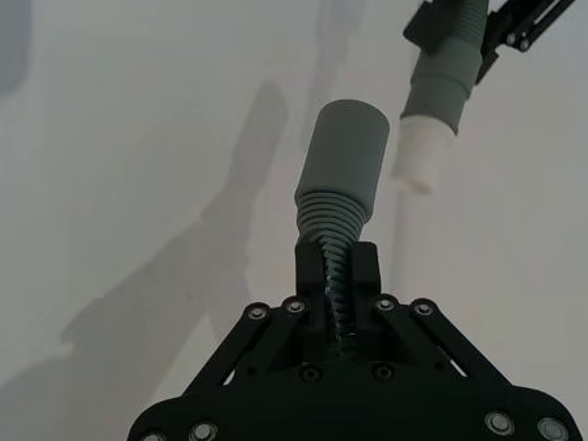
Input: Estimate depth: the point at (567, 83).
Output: Looks like 41.0 centimeters.
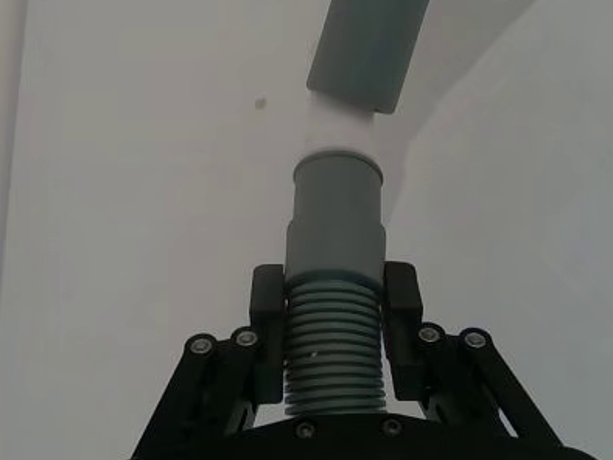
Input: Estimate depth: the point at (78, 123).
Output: Looks like 29.3 centimeters.
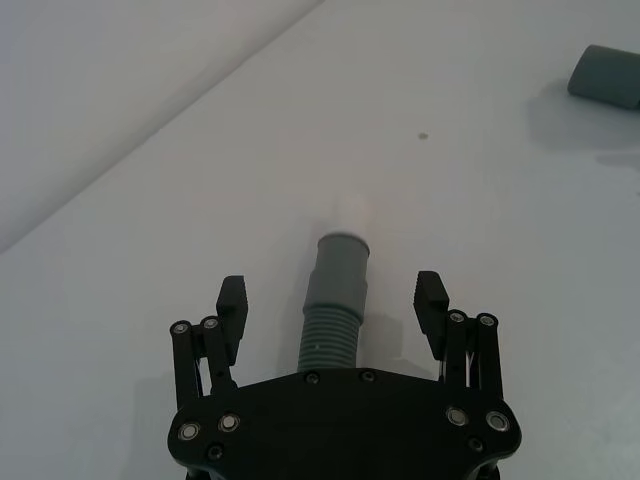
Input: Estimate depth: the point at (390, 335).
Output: Looks like 17.1 centimeters.
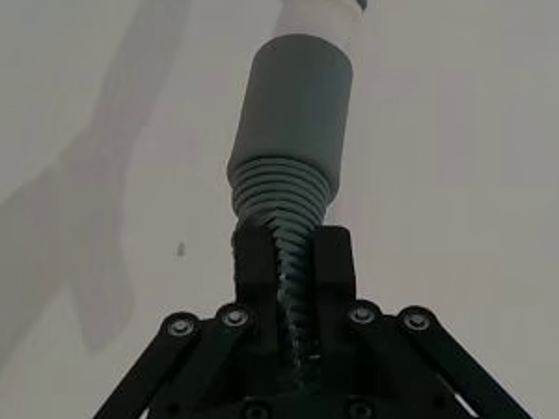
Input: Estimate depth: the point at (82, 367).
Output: Looks like 21.2 centimeters.
